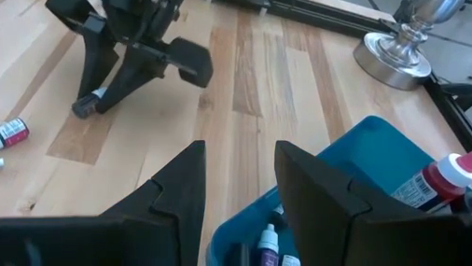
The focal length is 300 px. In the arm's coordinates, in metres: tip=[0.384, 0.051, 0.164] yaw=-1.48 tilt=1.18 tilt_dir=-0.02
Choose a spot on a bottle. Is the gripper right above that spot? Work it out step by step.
Bottle: pixel (437, 185)
Spot straight below the gripper: below the picture
Error right in the picture: about 0.229 m
Error up in the picture: about 0.078 m
Picture right, in the arm's axes = (cos(yaw), sin(yaw)) = (cos(-1.48), sin(-1.48)) = (0.091, -0.996)
Picture up, in the arm's axes = (-sin(yaw), cos(yaw)) = (0.996, 0.091)
Move = error right * picture right + error up * picture up = 0.229 * (0.091, -0.996) + 0.078 * (0.996, 0.091) = (0.099, -0.221) m
Goal = tip + move = (0.384, 0.051) + (0.099, -0.221) = (0.483, -0.170) m
Length of the move = sqrt(0.099^2 + (-0.221)^2) = 0.242 m
Lined up (within 0.02 m)? 0.242 >= 0.02, so no
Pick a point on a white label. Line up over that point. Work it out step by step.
White label: pixel (414, 192)
Spot straight below the gripper: below the picture
Error right in the picture: about 0.225 m
Error up in the picture: about 0.082 m
Picture right, in the arm's axes = (cos(yaw), sin(yaw)) = (cos(-1.48), sin(-1.48)) = (0.091, -0.996)
Picture up, in the arm's axes = (-sin(yaw), cos(yaw)) = (0.996, 0.091)
Move = error right * picture right + error up * picture up = 0.225 * (0.091, -0.996) + 0.082 * (0.996, 0.091) = (0.102, -0.217) m
Goal = tip + move = (0.384, 0.051) + (0.102, -0.217) = (0.486, -0.166) m
Length of the move = sqrt(0.102^2 + (-0.217)^2) = 0.240 m
Lined up before the move (within 0.02 m)? 0.240 >= 0.02, so no
